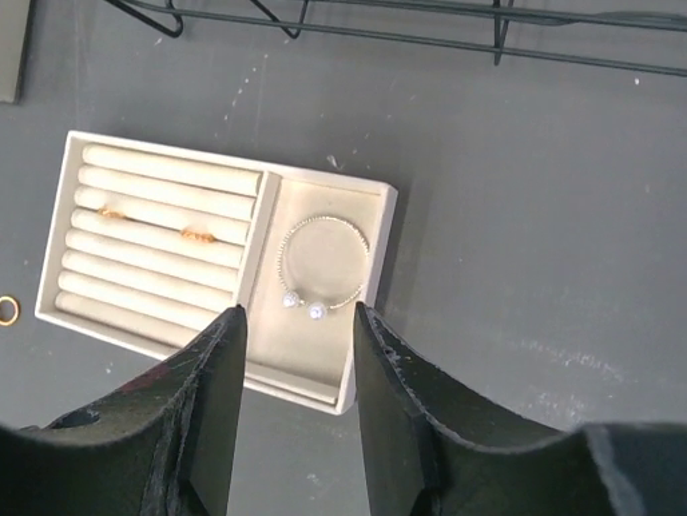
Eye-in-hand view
Operator: Can you tell how far pixel (123, 262) is from the camera? Tell me briefly.
Robot: The camera is 35.0 centimeters from pixel (123, 262).
Operator: Let me know the depth of pixel (388, 102). Tell me briefly.
Robot: Approximately 31.9 centimeters.
Operator: Is pixel (229, 296) nearer than 20 centimeters to the camera or not?
Robot: No
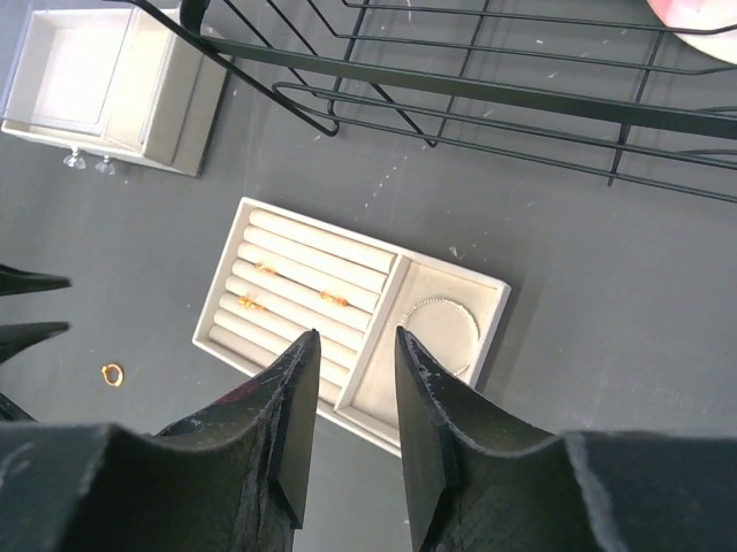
Operator: Can you tell how far pixel (525, 21) is from the camera? Tell me briefly.
Robot: The camera is 32.8 centimeters from pixel (525, 21).
Operator: Let me know the depth of pixel (145, 409). Tell me briefly.
Robot: Approximately 43.5 centimeters.
Operator: Is pixel (390, 424) nearer than 67 centimeters to the camera or not?
Robot: Yes
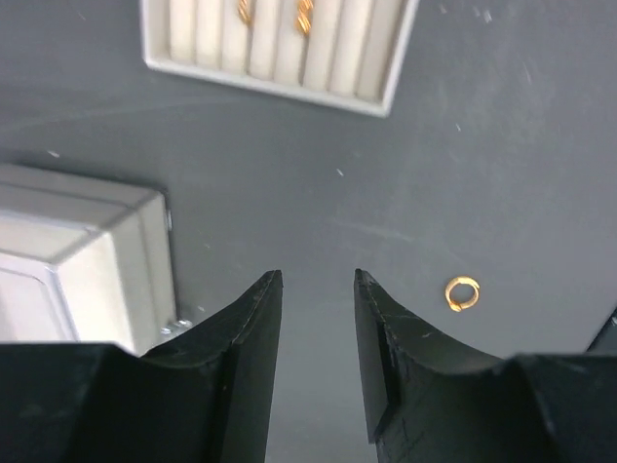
Operator: Can you tell how far pixel (351, 23) is from the camera? Tell me briefly.
Robot: The camera is 18.6 centimeters from pixel (351, 23).
Operator: Let me know the depth of pixel (602, 46). Tell me briefly.
Robot: Approximately 18.1 centimeters.
Operator: Is pixel (286, 248) nearer than 20 centimeters to the camera or not?
Robot: No
